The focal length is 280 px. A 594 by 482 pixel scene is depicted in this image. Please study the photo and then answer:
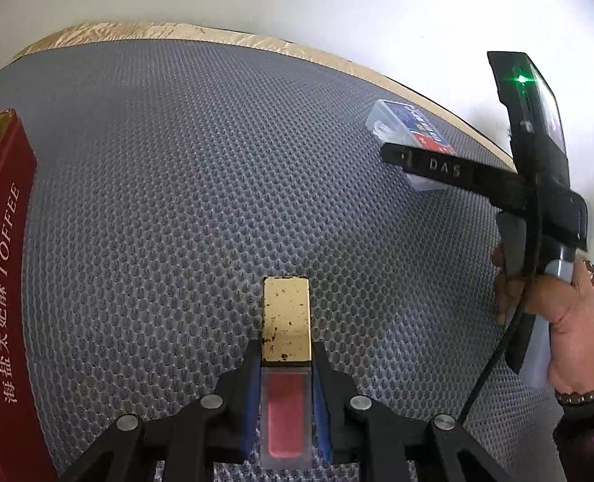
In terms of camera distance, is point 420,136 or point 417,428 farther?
point 420,136

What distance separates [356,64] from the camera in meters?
0.343

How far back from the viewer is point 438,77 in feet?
1.273

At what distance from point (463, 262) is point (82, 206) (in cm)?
27.3

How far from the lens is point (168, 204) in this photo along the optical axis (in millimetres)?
144

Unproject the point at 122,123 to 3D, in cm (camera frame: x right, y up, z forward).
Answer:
(-12.8, 9.3, 16.6)

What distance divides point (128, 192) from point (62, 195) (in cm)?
4.9

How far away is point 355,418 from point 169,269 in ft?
0.350

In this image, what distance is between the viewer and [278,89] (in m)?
0.237

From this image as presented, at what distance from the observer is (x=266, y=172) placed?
0.176 meters

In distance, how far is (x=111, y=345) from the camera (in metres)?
0.100

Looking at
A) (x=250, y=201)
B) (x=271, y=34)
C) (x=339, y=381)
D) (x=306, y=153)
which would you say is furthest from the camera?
(x=271, y=34)

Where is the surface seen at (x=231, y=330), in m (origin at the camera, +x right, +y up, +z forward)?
(-0.030, -0.041, 0.122)

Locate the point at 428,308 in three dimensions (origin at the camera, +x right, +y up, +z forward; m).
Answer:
(0.086, -0.042, 0.163)

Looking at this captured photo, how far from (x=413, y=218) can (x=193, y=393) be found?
0.186 metres

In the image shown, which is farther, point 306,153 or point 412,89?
point 412,89

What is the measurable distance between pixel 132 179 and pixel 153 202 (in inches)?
0.97

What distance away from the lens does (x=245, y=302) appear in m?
0.130

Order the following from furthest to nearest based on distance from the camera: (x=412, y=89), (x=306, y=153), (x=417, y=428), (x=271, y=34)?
(x=412, y=89)
(x=271, y=34)
(x=306, y=153)
(x=417, y=428)

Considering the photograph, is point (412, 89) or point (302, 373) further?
point (412, 89)

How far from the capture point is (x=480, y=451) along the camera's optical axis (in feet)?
0.140

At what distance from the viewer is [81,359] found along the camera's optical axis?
0.091 m

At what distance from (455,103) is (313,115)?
376 millimetres
